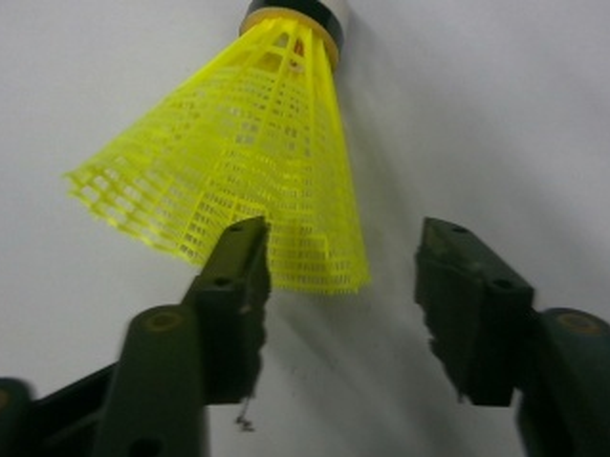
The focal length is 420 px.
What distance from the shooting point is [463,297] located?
2.93 inches

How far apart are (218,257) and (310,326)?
0.175 ft

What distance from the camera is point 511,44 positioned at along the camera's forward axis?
12.2cm

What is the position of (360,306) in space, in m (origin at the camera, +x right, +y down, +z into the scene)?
(0.016, 0.023, 0.121)

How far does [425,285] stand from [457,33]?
7.9cm

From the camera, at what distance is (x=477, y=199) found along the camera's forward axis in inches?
4.76

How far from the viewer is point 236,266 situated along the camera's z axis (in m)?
0.073

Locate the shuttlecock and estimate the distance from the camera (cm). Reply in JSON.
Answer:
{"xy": [251, 163], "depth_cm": 8.3}

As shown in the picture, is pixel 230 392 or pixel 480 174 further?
pixel 480 174

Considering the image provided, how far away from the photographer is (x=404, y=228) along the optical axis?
0.121 metres

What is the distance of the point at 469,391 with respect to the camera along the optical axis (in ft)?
0.239

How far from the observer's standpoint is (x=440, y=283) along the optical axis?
0.276ft

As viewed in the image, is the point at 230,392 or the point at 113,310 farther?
the point at 113,310

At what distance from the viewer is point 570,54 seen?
0.122 m

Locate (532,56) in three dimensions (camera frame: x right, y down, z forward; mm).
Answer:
(67, -51, 122)

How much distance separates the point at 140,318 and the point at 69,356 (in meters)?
0.074

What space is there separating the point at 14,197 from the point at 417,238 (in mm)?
121
